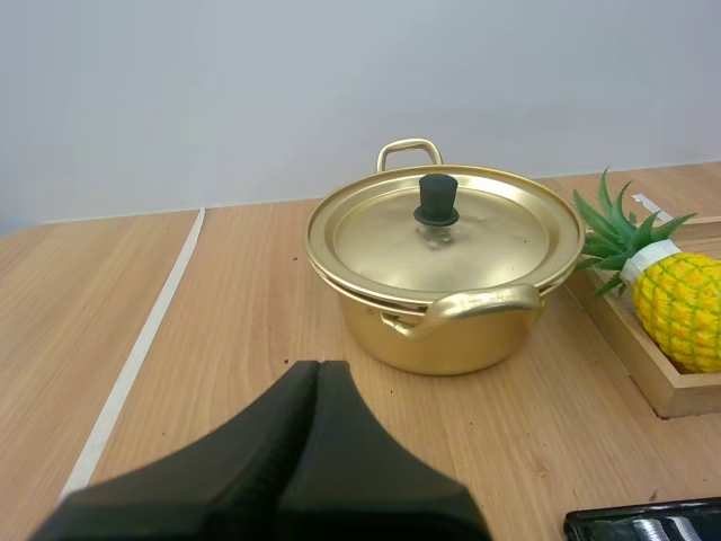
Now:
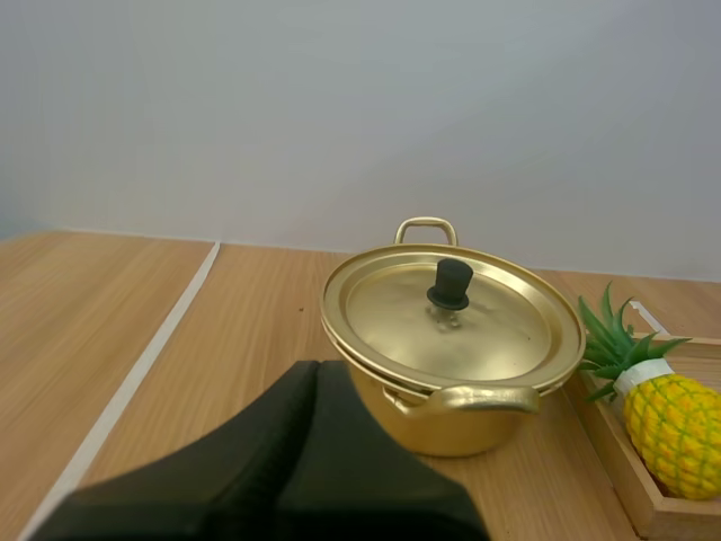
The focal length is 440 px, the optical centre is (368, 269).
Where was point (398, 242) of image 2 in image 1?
[380, 171]
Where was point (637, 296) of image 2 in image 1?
[640, 190]
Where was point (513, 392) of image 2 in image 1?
[509, 291]
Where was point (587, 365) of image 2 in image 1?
[591, 261]
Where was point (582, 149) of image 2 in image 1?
[562, 39]
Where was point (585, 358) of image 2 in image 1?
[587, 253]
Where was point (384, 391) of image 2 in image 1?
[382, 317]
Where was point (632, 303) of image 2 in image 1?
[635, 197]
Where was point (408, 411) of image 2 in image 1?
[409, 333]
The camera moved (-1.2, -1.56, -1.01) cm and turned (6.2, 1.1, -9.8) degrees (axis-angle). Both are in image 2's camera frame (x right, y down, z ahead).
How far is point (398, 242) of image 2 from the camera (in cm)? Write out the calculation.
In image 1: (380, 171)
Lens distortion: small
Without the rotation = (380, 171) rotated by (-6.2, -1.1, 9.8) degrees = (384, 222)
Parallax in y = 222 - 242 = -20 px
Pixels from centre = 222 - 269 = -47 px
Depth = (focal length * move down - pixels from centre * move ahead) / parallax = (440 * (-1.56) - (-47) * (-1.01)) / (-20) = (-686.4 - 47.47) / (-20) = -733.87 / (-20) = 36.7 cm
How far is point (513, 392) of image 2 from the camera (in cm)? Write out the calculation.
In image 1: (509, 291)
Lens distortion: small
Without the rotation = (509, 291) rotated by (-6.2, -1.1, 9.8) degrees = (492, 362)
Parallax in y = 362 - 392 = -30 px
Pixels from centre = 362 - 269 = 93 px
Depth = (focal length * move down - pixels from centre * move ahead) / parallax = (440 * (-1.56) - 93 * (-1.01)) / (-30) = (-686.4 - (-93.93)) / (-30) = -592.47 / (-30) = 19.7 cm
